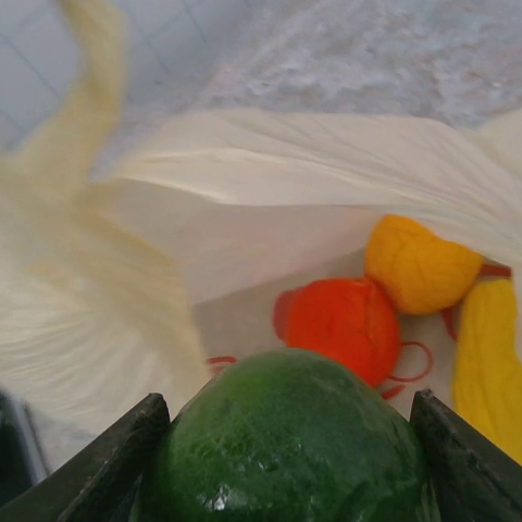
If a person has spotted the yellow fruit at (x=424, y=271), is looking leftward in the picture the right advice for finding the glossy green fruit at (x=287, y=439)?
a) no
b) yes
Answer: b)
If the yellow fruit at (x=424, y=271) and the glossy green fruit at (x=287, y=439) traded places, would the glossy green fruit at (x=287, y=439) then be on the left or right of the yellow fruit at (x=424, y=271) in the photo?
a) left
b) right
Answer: b)
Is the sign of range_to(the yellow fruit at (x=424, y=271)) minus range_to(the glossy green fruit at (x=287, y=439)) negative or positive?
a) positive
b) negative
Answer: a)
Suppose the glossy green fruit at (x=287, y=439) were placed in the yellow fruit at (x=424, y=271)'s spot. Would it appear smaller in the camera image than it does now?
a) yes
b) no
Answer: a)
